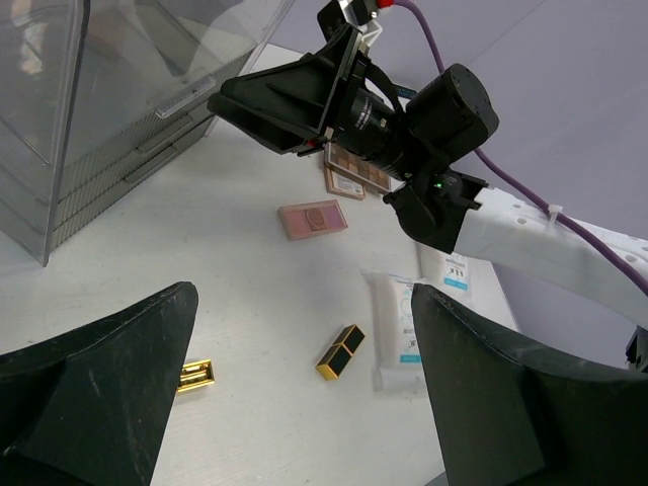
Q1. Looking at this photo, what's the depth of the point at (532, 57)? Answer in a sentence.
A1. In this image, the depth of the point at (532, 57) is roughly 78 centimeters.

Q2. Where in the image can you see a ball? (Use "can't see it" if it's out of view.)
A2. can't see it

